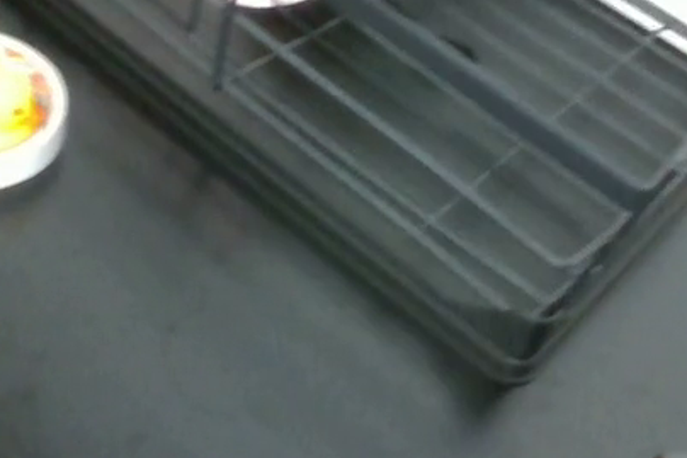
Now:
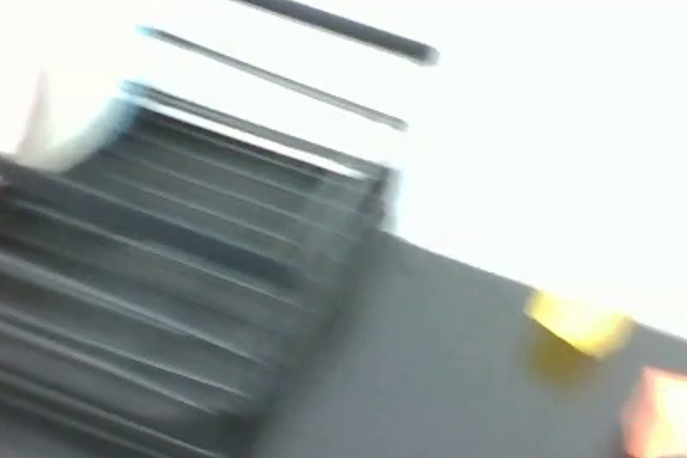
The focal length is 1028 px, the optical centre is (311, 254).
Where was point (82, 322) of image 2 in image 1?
[395, 168]
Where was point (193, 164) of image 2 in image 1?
[545, 12]
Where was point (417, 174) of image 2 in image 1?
out of view
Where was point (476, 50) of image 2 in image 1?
out of view
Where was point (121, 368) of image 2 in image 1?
[423, 229]
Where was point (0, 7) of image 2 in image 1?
out of view
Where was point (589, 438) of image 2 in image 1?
out of view
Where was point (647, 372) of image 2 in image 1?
out of view
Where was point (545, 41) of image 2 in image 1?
out of view
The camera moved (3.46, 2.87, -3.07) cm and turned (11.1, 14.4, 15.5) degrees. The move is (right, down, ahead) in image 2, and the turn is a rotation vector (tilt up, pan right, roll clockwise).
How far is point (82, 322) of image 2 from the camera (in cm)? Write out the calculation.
Same point in image 1: (395, 168)
Lens distortion: small
Corrected for the turn = (395, 168) rotated by (-11.1, -14.4, -15.5) degrees = (138, 382)
Parallax in y = 382 - 322 = 60 px
Pixels from centre = 382 - 254 = 128 px
Depth = (focal length * move down - pixels from centre * move ahead) / parallax = (1028 * 2.87 - 128 * (-3.07)) / 60 = (2950.36 - (-392.96)) / 60 = 3343.32 / 60 = 55.7 cm
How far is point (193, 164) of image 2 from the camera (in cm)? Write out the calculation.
Same point in image 1: (545, 12)
Lens distortion: small
Corrected for the turn = (545, 12) rotated by (-11.1, -14.4, -15.5) degrees = (239, 200)
Parallax in x = 239 - 193 = 46 px
Pixels from centre = 239 - 311 = -72 px
Depth = (focal length * move right - pixels from centre * move ahead) / parallax = (1028 * 3.46 - (-72) * (-3.07)) / 46 = (3556.88 - 221.04) / 46 = 3335.84 / 46 = 72.5 cm
